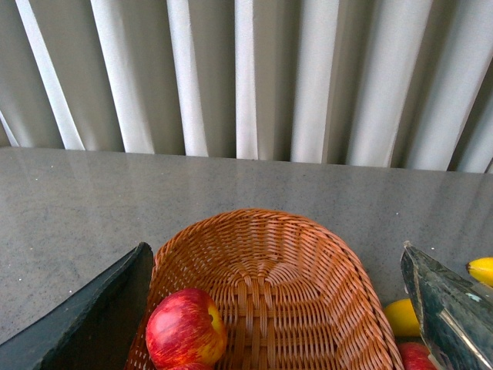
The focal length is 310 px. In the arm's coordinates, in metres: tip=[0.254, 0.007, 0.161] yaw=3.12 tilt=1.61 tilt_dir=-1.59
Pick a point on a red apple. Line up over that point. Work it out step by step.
Red apple: at (184, 330)
Going straight down, the gripper lands: below the picture
Offset right in the picture ≈ -0.056 m
Offset up in the picture ≈ 0.087 m
Picture right, in the arm's axes = (cos(yaw), sin(yaw)) = (cos(3.12), sin(3.12)) = (-1.000, 0.022)
Picture up, in the arm's axes = (-sin(yaw), cos(yaw)) = (-0.022, -1.000)
Move = offset right · picture right + offset up · picture up = -0.056 · (-1.000, 0.022) + 0.087 · (-0.022, -1.000) = (0.054, -0.088) m
New position = tip + move = (0.254, 0.007) + (0.054, -0.088) = (0.308, -0.081) m
Distance to move = √(0.054² + (-0.088)²) = 0.103 m
Already lined up (within 0.02 m)? 0.103 ≥ 0.02, so no
